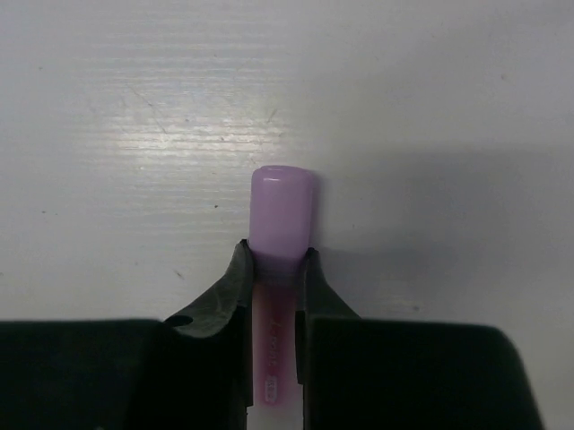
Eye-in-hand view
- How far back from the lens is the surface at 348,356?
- 4.4 cm
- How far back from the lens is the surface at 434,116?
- 14.2 cm
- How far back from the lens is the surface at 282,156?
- 14.6 cm
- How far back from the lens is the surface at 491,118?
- 14.1 cm
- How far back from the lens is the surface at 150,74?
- 14.4 cm
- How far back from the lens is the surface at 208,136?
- 14.6 cm
